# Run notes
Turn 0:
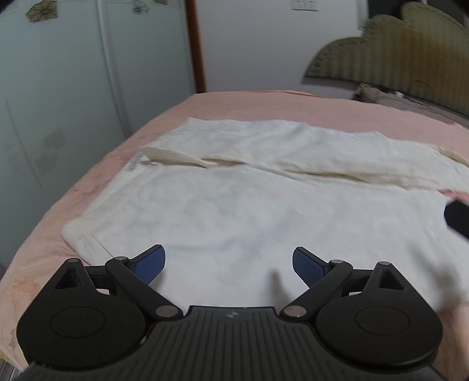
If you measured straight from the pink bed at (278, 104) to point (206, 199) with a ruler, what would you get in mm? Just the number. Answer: 413
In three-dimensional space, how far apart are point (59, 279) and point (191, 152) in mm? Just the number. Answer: 260
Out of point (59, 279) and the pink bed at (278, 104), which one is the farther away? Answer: pink bed at (278, 104)
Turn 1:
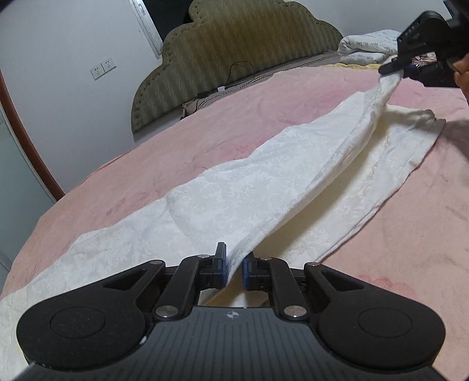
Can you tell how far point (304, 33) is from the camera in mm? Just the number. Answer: 1253
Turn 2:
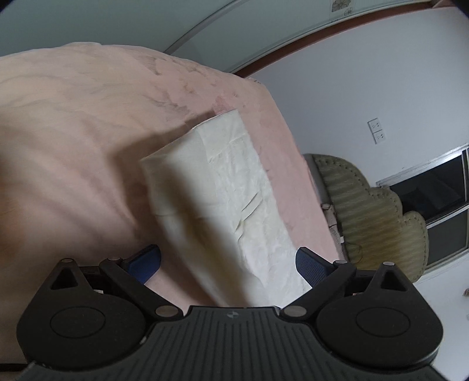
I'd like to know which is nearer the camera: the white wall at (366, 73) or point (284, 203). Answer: point (284, 203)
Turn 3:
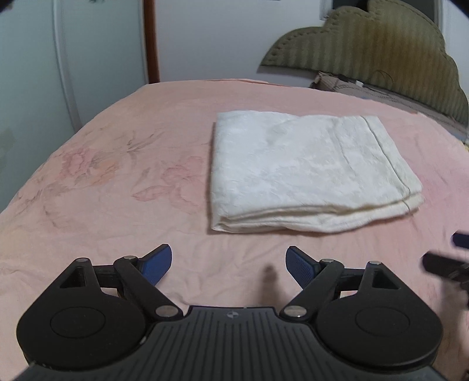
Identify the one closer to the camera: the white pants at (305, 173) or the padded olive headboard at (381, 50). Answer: white pants
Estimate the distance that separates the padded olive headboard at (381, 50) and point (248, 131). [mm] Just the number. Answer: 1394
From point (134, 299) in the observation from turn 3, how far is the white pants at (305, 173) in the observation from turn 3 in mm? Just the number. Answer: 206
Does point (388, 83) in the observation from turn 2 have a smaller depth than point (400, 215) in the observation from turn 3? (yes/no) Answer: no
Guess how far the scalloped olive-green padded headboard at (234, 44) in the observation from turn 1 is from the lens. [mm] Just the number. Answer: 1180
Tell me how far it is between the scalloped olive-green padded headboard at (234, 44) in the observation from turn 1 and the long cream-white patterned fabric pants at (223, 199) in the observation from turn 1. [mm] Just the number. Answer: 1406
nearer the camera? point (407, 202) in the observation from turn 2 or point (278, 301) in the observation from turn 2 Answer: point (278, 301) in the observation from turn 2
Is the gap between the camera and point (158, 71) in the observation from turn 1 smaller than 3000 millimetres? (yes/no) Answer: yes
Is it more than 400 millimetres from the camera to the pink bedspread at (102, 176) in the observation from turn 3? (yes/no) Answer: no
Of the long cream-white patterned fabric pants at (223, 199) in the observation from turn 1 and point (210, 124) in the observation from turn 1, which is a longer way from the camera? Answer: point (210, 124) in the observation from turn 1
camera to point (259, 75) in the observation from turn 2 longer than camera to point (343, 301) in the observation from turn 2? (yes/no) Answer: yes
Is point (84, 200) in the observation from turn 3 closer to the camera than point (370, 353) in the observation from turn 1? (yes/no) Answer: no
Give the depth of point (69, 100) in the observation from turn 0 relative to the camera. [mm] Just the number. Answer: 508
